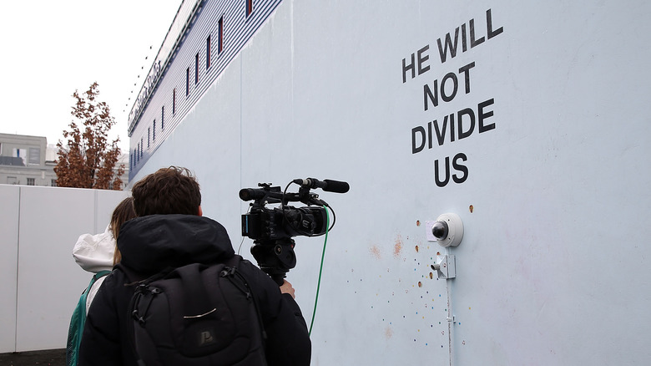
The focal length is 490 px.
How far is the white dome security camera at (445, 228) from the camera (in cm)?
271.1
